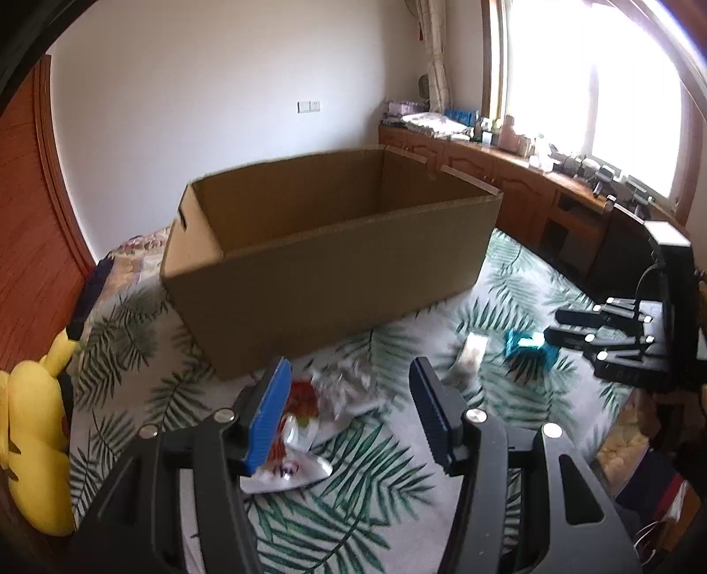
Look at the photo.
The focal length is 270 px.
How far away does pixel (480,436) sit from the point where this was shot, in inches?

2.5 inches

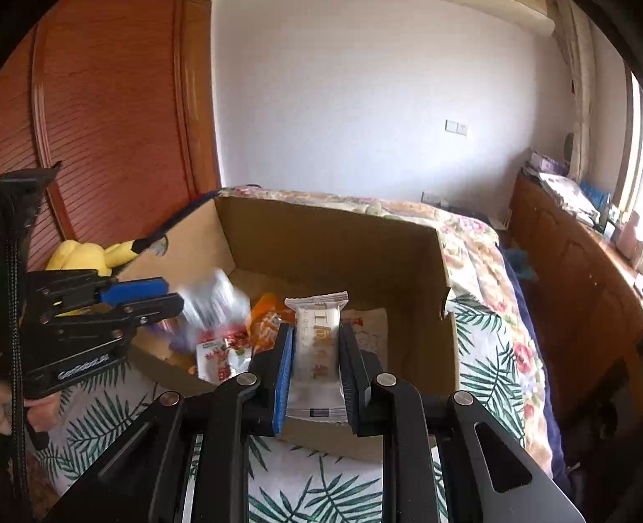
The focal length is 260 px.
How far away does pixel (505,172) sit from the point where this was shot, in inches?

60.0 inches

